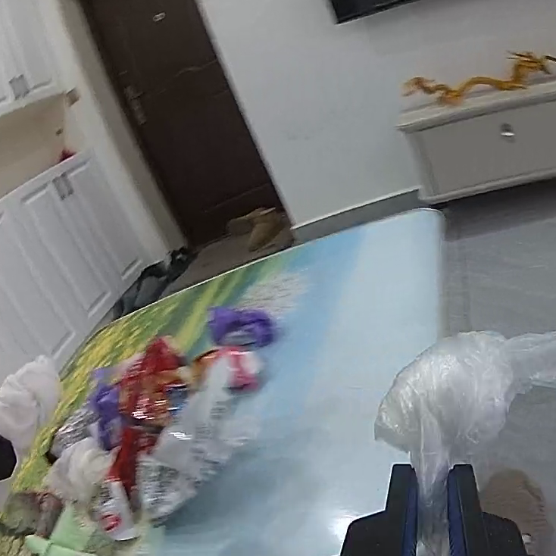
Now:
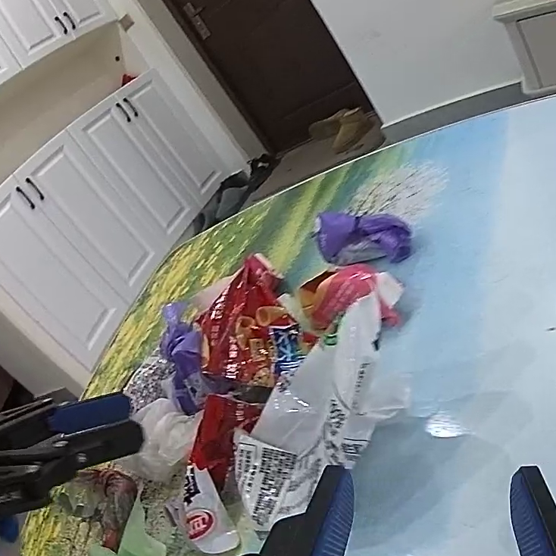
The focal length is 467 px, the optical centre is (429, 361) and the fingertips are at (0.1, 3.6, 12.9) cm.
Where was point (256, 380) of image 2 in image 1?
[156, 421]
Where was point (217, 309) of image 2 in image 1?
[132, 370]
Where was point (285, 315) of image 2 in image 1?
[180, 377]
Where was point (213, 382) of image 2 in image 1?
[128, 420]
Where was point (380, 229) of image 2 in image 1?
[252, 321]
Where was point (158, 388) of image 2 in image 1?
[86, 430]
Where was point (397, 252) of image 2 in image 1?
[263, 338]
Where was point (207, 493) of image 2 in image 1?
[118, 498]
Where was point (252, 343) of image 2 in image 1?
[156, 395]
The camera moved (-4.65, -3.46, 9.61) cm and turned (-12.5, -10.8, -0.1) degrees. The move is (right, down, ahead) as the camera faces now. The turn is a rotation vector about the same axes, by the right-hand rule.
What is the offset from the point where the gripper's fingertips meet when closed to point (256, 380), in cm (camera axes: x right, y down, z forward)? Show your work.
In image 1: (156, 421)
Lens distortion: too large to triangulate
Depth: about 22.6 cm
Right of the camera: about -8.8 cm
Down from the camera: about 1.0 cm
Offset = (right, down, depth) - fingertips = (-8.8, 1.0, 22.6) - (0.1, 3.6, 12.9) = (-8.9, -2.6, 9.7) cm
Between the fingers? no
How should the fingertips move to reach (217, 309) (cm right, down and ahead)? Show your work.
In image 1: (132, 370)
Lens distortion: too large to triangulate
Depth: about 23.0 cm
Right of the camera: about -11.3 cm
Down from the camera: about -2.8 cm
Offset = (right, down, depth) - fingertips = (-11.3, -2.8, 23.0) - (0.1, 3.6, 12.9) = (-11.4, -6.4, 10.1) cm
Between the fingers? no
